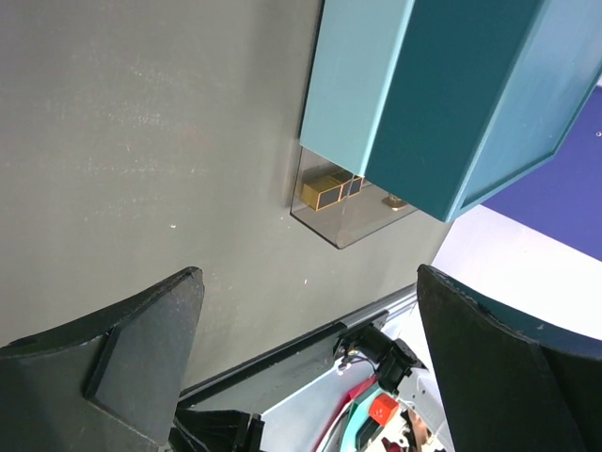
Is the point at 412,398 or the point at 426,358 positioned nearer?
the point at 412,398

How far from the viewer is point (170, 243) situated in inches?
12.19

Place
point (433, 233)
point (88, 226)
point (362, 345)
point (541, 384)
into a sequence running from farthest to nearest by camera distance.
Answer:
point (433, 233), point (362, 345), point (88, 226), point (541, 384)

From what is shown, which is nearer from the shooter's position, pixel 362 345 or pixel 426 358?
pixel 362 345

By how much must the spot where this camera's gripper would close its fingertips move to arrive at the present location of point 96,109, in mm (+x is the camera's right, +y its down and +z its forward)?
(-126, -89, 69)

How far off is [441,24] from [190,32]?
163 mm

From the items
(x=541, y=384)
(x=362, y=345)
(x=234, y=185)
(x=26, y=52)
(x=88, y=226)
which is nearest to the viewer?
(x=541, y=384)

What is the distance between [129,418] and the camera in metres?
0.090

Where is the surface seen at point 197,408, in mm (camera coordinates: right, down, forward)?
(-140, 233, 468)

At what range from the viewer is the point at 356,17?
27.6 cm

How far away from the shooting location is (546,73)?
0.910 feet

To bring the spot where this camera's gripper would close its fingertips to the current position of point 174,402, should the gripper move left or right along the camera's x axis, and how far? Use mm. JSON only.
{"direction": "left", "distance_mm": 44}

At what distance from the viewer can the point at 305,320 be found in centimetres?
58.4

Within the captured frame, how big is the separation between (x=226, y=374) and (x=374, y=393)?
685 millimetres

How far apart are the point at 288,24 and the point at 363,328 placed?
635mm

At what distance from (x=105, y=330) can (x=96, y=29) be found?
0.613 feet

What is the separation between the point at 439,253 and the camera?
0.981 meters

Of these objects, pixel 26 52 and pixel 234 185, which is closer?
pixel 26 52

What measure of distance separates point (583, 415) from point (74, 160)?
25.8 centimetres

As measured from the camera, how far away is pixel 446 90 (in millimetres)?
246

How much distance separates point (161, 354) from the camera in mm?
108

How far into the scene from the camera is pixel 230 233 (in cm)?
35.6

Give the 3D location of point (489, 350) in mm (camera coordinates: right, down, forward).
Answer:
(44, 30, 88)

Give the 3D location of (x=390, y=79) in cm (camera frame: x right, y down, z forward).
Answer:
(6.3, -10.9, 27.2)

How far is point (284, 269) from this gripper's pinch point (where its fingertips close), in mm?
313

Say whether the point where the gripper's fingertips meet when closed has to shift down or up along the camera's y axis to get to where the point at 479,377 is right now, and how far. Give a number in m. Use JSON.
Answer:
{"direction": "down", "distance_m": 0.019}

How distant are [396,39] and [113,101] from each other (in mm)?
194
